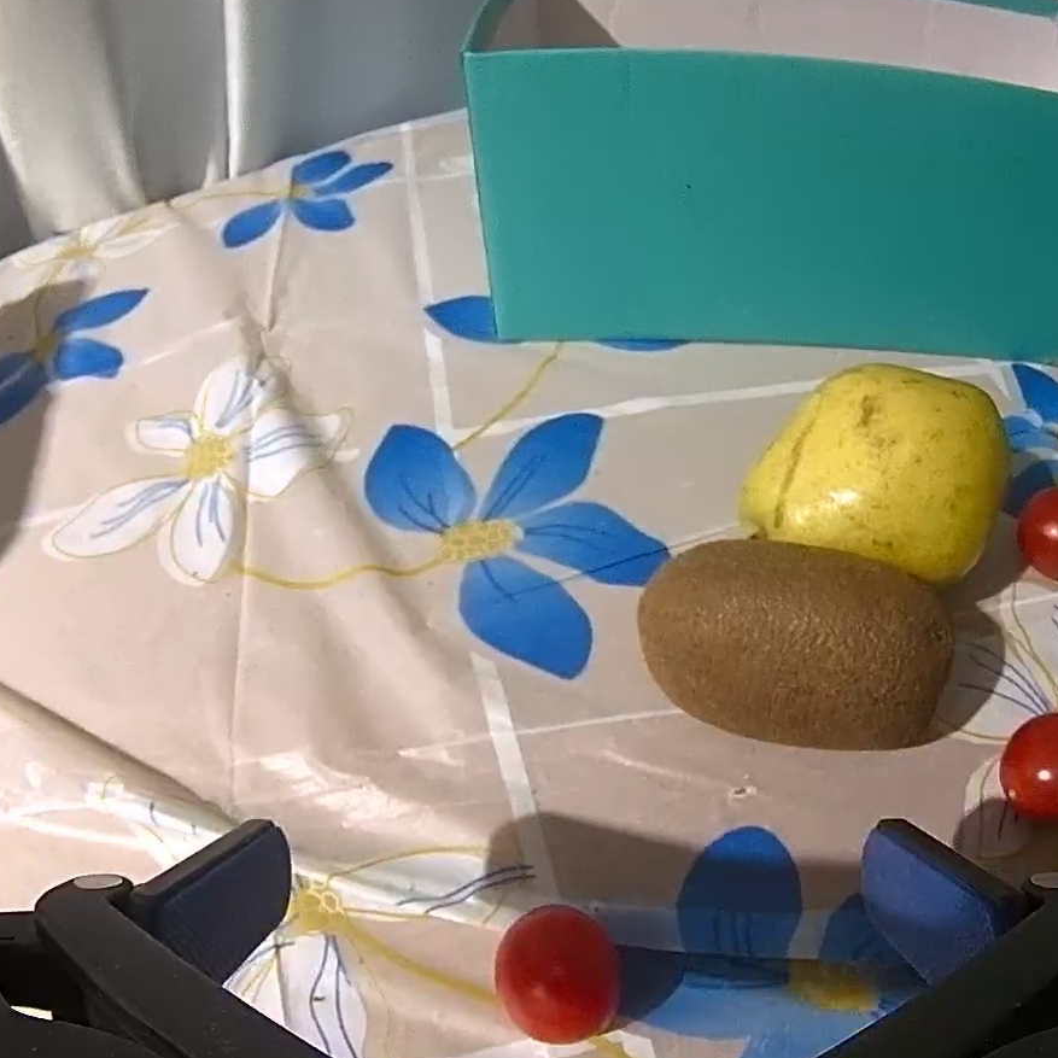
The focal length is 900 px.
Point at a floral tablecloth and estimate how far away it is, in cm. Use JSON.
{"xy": [185, 656], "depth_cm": 23.5}
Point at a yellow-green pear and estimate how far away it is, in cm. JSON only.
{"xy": [877, 471], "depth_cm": 19.8}
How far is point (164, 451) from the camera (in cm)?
29.3
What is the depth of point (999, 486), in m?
0.204
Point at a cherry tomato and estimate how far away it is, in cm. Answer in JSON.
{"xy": [560, 974], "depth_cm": 15.6}
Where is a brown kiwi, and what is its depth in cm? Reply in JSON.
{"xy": [796, 647], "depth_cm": 18.2}
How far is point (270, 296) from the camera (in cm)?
35.3
